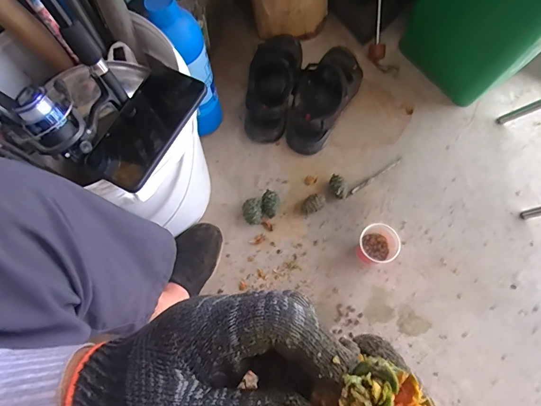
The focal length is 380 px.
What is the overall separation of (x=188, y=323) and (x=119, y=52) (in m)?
0.49

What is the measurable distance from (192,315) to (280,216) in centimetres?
60.4

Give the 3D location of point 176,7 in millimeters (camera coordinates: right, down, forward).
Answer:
(-147, -308, 597)

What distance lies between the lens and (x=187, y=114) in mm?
463

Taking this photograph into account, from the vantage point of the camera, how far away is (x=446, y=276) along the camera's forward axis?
745 mm

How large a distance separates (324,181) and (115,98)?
46.2 centimetres

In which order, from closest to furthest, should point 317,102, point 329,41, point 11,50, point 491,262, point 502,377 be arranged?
1. point 11,50
2. point 502,377
3. point 491,262
4. point 317,102
5. point 329,41

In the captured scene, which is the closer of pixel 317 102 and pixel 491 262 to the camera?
pixel 491 262

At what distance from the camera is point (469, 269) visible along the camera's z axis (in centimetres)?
74.9

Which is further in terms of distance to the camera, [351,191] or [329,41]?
[329,41]

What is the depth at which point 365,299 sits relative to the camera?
732 millimetres

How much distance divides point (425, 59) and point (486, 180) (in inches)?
12.27

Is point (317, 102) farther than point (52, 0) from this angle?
Yes

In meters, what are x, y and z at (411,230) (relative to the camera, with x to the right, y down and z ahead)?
(0.290, 0.056, 0.777)

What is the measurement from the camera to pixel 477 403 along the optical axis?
0.67 meters

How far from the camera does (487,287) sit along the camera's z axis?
0.74 metres

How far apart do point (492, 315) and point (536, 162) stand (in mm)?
360

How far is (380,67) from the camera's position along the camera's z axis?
917 mm

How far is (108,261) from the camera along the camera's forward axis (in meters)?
0.38

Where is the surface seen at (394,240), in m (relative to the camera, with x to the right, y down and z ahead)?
(0.237, 0.072, 0.724)

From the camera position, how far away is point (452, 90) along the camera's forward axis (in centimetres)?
87.4

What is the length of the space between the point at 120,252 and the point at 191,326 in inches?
10.23

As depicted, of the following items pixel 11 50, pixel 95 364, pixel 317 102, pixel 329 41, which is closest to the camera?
pixel 95 364
